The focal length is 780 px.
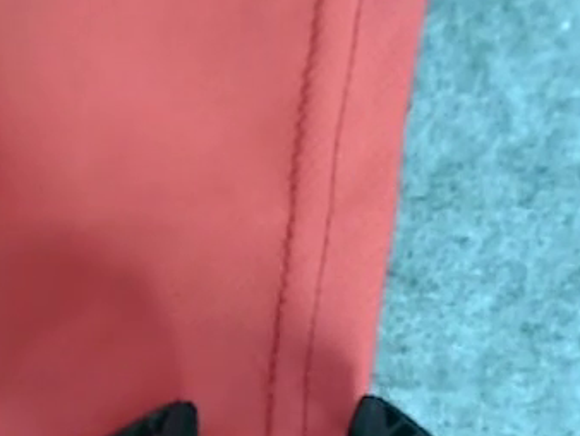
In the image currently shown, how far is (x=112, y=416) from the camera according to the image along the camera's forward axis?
124mm

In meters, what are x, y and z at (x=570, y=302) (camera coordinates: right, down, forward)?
(0.050, 0.015, 0.139)

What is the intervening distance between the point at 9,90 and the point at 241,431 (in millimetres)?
65

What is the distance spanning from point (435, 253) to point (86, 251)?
0.059 metres

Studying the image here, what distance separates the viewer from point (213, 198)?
0.123 m

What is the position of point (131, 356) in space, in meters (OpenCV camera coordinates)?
(-0.026, 0.022, 0.124)

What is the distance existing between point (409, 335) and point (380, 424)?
28mm

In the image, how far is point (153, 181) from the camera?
0.401 ft

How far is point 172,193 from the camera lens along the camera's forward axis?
0.402ft

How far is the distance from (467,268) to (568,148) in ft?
0.089

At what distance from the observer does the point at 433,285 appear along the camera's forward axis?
137 millimetres

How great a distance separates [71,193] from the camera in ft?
0.396

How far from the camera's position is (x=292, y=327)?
0.125 metres

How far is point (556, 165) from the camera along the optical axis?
138mm

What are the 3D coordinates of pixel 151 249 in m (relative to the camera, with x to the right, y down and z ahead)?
(-0.022, 0.005, 0.123)

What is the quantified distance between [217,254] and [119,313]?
18 mm

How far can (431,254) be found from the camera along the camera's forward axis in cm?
13.7
